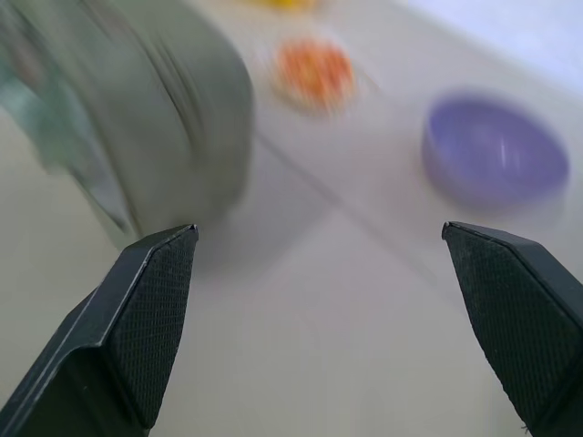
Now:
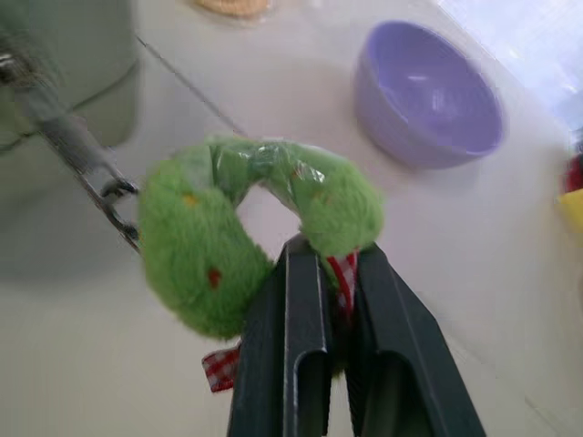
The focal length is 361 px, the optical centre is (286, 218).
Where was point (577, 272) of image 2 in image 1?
out of view
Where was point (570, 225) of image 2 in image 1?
out of view
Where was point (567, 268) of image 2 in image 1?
out of view
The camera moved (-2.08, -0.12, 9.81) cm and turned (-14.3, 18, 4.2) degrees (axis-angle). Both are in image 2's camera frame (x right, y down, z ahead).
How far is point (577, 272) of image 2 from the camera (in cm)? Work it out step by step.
Match in image 1: out of view, so can't triangulate
Depth ≈ 37.9 cm
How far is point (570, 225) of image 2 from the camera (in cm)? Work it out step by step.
Match in image 1: out of view, so can't triangulate
Depth ≈ 41.6 cm
